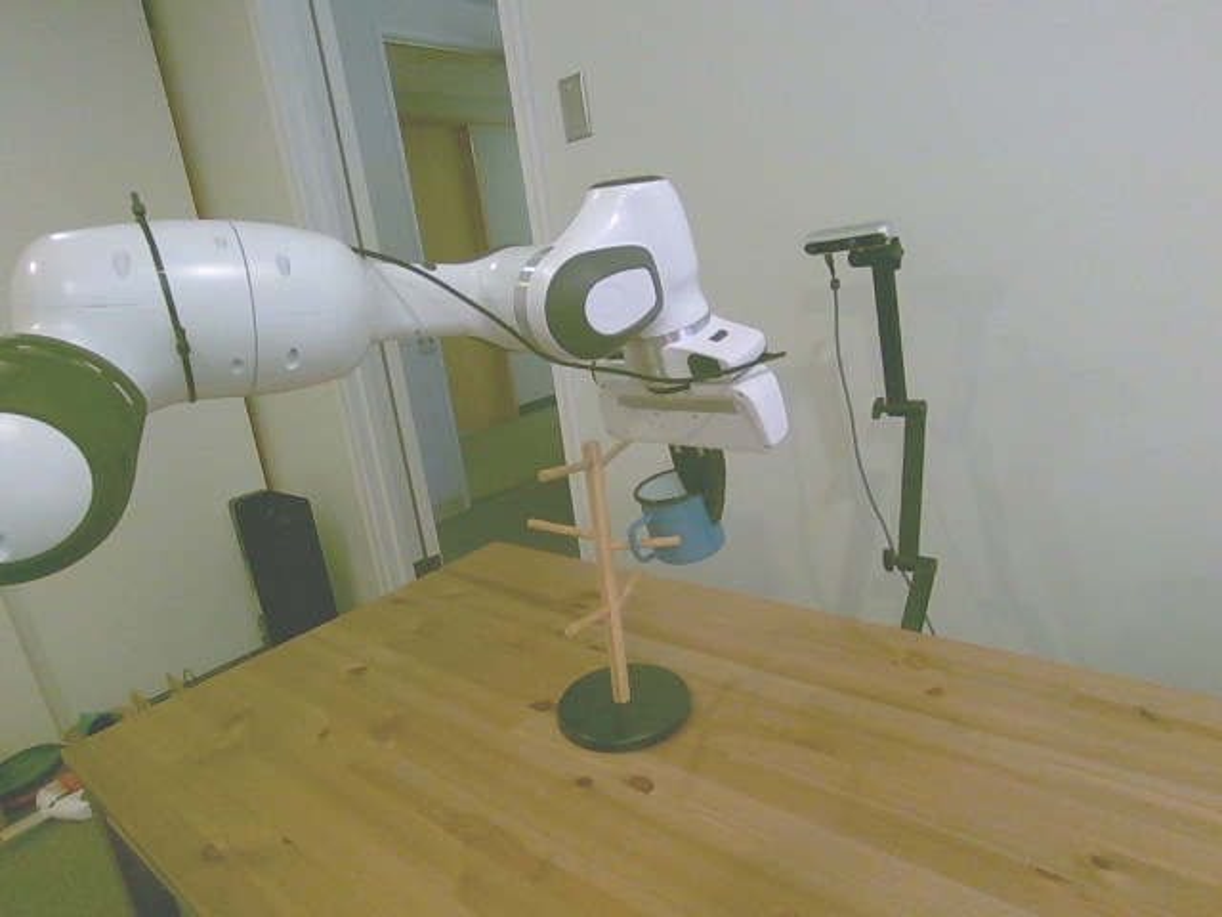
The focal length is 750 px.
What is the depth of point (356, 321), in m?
0.480
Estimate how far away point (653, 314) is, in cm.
62.2
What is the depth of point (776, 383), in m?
0.674
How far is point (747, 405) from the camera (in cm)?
66.3
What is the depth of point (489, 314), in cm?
65.8
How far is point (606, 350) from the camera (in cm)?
61.0
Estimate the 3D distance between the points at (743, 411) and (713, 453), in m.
0.078
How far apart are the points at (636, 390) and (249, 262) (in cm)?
38.5
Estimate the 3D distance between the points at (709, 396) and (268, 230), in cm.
38.9
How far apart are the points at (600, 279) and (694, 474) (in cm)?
25.7
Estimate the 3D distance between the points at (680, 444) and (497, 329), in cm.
21.7
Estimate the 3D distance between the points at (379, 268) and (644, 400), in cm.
28.2
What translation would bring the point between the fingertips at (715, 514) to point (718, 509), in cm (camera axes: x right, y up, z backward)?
0.2, 0.7, 1.4
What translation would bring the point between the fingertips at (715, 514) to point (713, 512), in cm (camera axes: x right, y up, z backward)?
-0.4, 0.3, 1.6
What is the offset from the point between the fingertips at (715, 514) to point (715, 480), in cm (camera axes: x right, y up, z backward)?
-0.5, 3.7, 3.6
